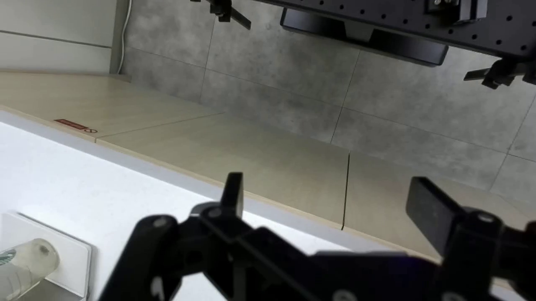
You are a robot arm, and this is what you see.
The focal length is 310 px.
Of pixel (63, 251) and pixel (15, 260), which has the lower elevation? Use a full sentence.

The one that's lower is pixel (63, 251).

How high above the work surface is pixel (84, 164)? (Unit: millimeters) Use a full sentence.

Relative to the work surface, the height of pixel (84, 164) is 0 millimeters.

